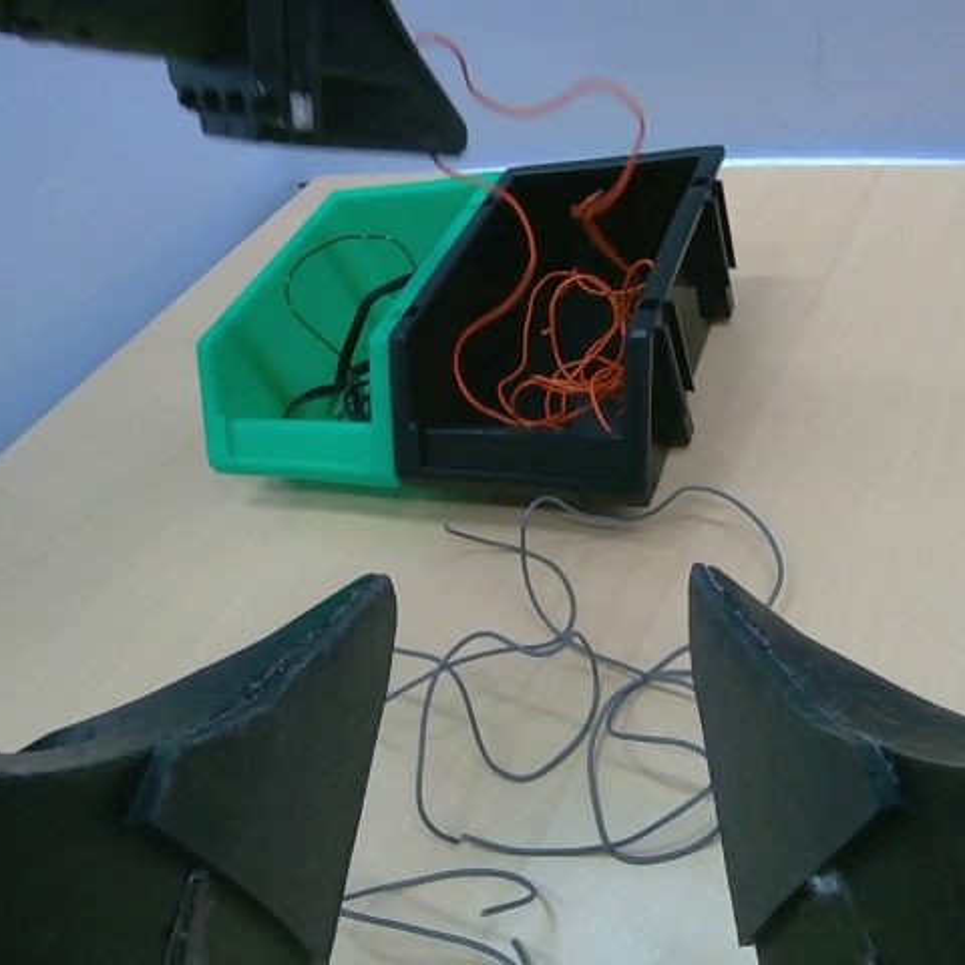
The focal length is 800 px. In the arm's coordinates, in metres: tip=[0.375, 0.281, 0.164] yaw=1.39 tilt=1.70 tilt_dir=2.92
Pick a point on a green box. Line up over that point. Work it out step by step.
Green box: pixel (256, 356)
Going straight down, the gripper lands at: (688, 871)
Error right in the image ≈ -0.176 m
Error up in the image ≈ 0.246 m
Image right, in the arm's axes = (cos(yaw), sin(yaw)) = (cos(1.39), sin(1.39)) = (0.180, 0.984)
Image up, in the arm's axes = (-sin(yaw), cos(yaw)) = (-0.984, 0.180)
Move = error right × image right + error up × image up = -0.176 × (0.180, 0.984) + 0.246 × (-0.984, 0.180) = (-0.274, -0.129) m
Target = tip + move = (0.375, 0.281) + (-0.274, -0.129) = (0.101, 0.152) m
Length of the move = √((-0.274)² + (-0.129)²) = 0.303 m
Lined up to begin with (within 0.02 m)? 0.303 ≥ 0.02, so no
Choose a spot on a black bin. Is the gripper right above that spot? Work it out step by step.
Black bin: pixel (445, 310)
Going straight down, the gripper lands at: (688, 871)
Error right in the image ≈ -0.066 m
Error up in the image ≈ 0.221 m
Image right, in the arm's axes = (cos(yaw), sin(yaw)) = (cos(1.39), sin(1.39)) = (0.180, 0.984)
Image up, in the arm's axes = (-sin(yaw), cos(yaw)) = (-0.984, 0.180)
Move = error right × image right + error up × image up = -0.066 × (0.180, 0.984) + 0.221 × (-0.984, 0.180) = (-0.229, -0.025) m
Target = tip + move = (0.375, 0.281) + (-0.229, -0.025) = (0.146, 0.256) m
Length of the move = √((-0.229)² + (-0.025)²) = 0.230 m
Lined up (within 0.02 m)? 0.230 ≥ 0.02, so no
